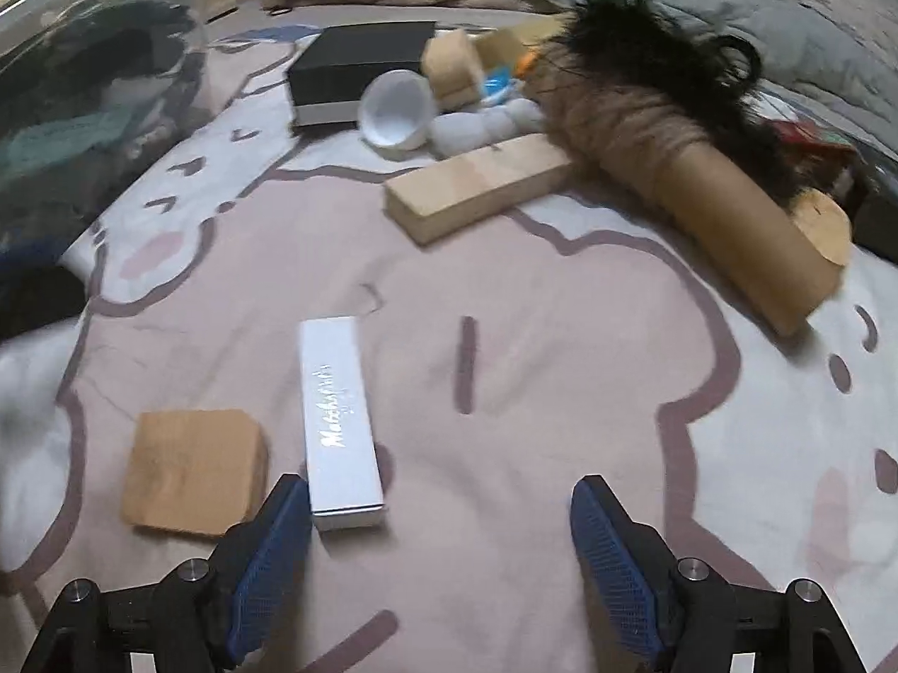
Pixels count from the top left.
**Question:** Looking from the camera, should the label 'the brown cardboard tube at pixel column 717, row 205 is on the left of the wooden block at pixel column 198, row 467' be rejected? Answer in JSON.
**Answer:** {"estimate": "yes"}

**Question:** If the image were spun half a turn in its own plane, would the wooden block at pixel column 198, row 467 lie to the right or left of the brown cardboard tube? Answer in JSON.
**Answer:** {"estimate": "right"}

